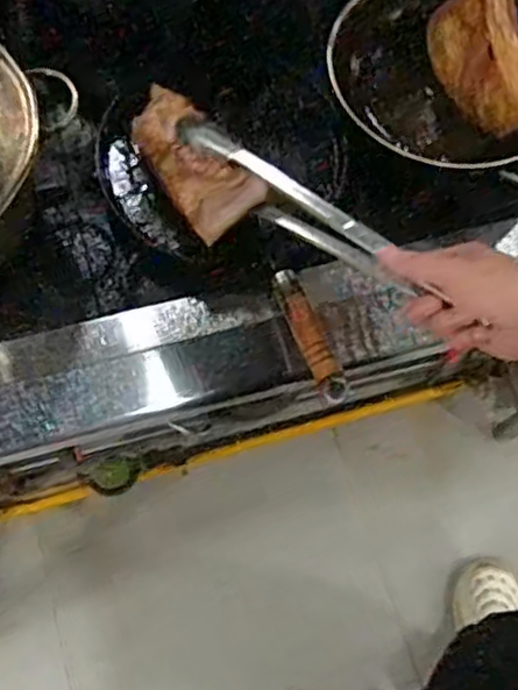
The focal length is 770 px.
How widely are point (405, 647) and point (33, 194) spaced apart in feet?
3.354

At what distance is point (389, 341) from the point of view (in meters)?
0.765

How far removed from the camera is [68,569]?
1479 millimetres

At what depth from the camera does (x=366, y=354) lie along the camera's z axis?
763 mm

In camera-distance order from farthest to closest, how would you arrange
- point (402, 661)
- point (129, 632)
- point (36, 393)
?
point (129, 632) → point (402, 661) → point (36, 393)

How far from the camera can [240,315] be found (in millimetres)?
757

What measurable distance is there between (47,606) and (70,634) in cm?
6.9

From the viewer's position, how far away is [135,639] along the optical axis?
1501 millimetres

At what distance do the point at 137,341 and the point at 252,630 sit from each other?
0.989 m

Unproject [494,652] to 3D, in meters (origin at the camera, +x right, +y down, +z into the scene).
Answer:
(0.192, 0.252, 0.646)

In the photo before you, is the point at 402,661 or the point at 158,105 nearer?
the point at 158,105

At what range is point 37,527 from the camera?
4.791 ft

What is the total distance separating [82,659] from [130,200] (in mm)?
1039

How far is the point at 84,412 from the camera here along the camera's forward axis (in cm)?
72.8

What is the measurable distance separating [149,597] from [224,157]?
108.0 cm

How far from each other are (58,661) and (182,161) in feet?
3.634

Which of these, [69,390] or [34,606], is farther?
[34,606]

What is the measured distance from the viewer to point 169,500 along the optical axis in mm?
1560

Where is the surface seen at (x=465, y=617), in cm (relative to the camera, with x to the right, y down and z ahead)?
(35.0, 46.5, 134.2)

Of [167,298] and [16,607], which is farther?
[16,607]

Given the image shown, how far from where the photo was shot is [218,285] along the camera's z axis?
76.1 cm

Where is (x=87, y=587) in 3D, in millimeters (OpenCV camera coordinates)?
(-333, 470, 1491)

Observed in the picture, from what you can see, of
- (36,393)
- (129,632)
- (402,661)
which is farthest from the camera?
(129,632)
